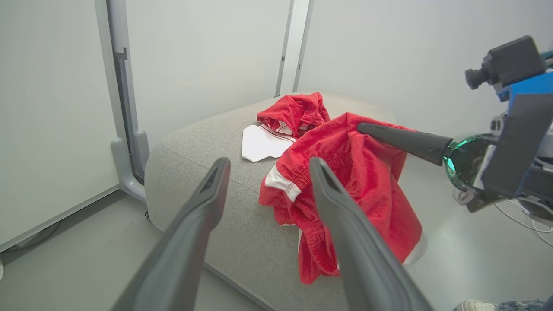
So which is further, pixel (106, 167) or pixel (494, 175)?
Pixel (106, 167).
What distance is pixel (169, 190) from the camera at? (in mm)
448 millimeters.
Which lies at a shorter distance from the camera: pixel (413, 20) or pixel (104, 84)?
Pixel (104, 84).
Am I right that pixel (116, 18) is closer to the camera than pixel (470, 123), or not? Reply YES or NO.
YES.
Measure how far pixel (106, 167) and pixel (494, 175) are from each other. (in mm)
847 millimeters.
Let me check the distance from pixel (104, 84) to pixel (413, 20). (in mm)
1309 millimeters.
